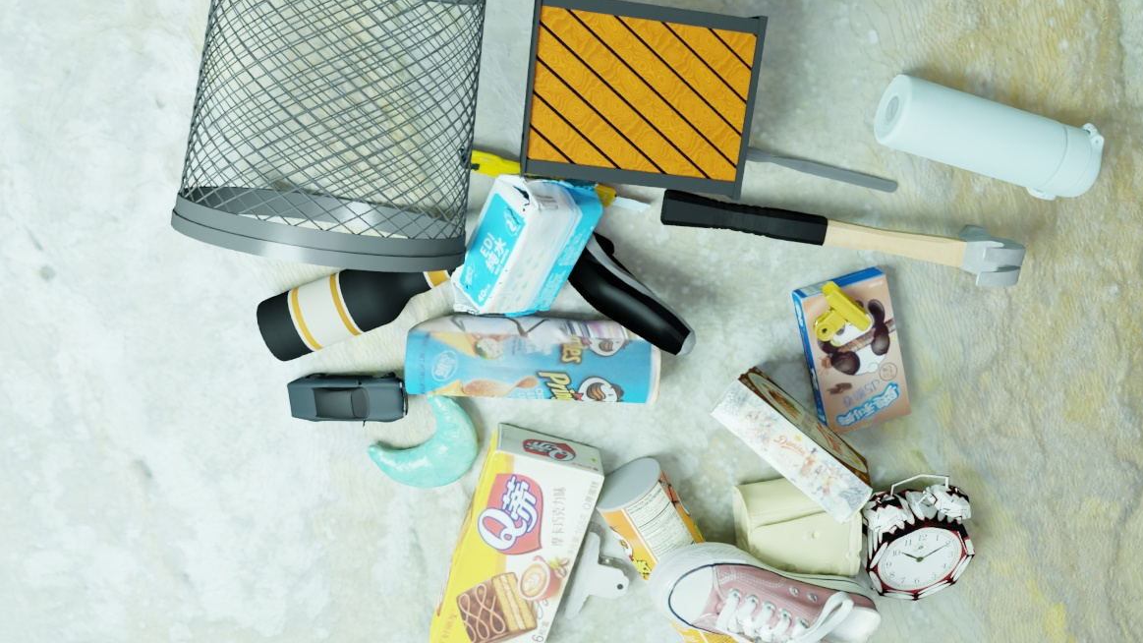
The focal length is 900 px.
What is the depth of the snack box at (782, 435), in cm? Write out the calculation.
Edge pixels: (729, 387), (867, 501)
Physical size across the view ≈ 16.2 cm
Size in pixels = √((867 - 729)² + (501 - 387)²) = 179 px
Distance = focal length · physical size / size in pixels = 900 · 16.2 / 179 = 81.5 cm
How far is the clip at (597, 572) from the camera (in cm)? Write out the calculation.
Edge pixels: (597, 526), (565, 618)
Physical size across the view ≈ 10.0 cm
Size in pixels = √((597 - 565)² + (618 - 526)²) = 97 px
Distance = focal length · physical size / size in pixels = 900 · 10.0 / 97 = 92.8 cm
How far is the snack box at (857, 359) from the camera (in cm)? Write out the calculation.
Edge pixels: (836, 277), (869, 425)
Physical size across the view ≈ 14.9 cm
Size in pixels = √((869 - 836)² + (425 - 277)²) = 152 px
Distance = focal length · physical size / size in pixels = 900 · 14.9 / 152 = 88.2 cm
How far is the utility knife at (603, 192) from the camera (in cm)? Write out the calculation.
Edge pixels: (469, 159), (650, 207)
Physical size across the view ≈ 16.9 cm
Size in pixels = √((650 - 469)² + (207 - 159)²) = 187 px
Distance = focal length · physical size / size in pixels = 900 · 16.9 / 187 = 81.3 cm
